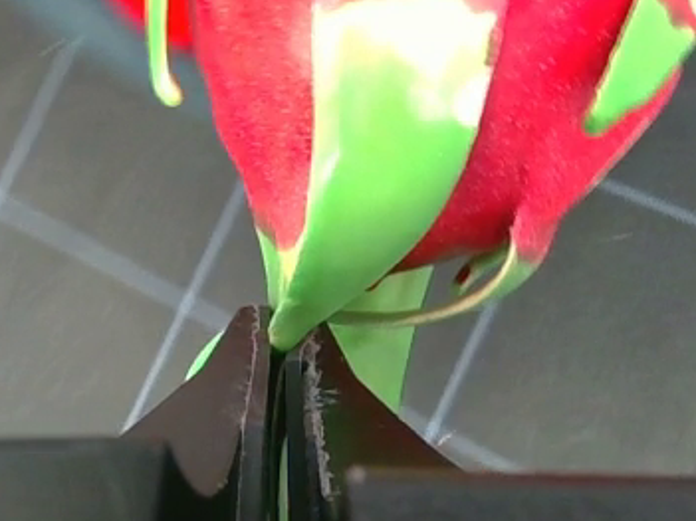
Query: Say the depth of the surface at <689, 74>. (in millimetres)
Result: It's 286 mm away.
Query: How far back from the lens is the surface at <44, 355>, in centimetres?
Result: It's roughly 32.5 cm from the lens.
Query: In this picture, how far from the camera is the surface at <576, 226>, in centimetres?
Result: Its depth is about 28.9 cm.
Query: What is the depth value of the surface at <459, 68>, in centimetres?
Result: Estimated at 9.2 cm.
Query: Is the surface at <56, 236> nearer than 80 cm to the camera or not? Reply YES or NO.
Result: YES
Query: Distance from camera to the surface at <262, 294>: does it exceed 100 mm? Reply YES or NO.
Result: YES
